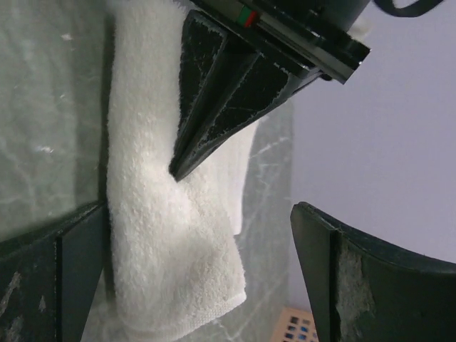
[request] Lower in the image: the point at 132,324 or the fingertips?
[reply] The point at 132,324.
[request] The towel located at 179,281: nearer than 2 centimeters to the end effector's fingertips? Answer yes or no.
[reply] No.
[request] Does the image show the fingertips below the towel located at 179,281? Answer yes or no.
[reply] No.
